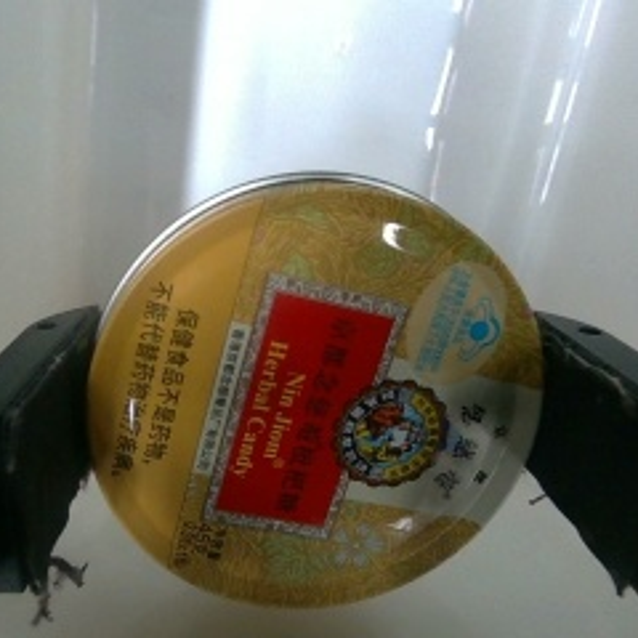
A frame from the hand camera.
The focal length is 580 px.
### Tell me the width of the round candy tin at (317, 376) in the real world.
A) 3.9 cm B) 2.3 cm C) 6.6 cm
C

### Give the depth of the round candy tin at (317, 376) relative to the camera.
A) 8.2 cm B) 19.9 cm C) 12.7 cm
A

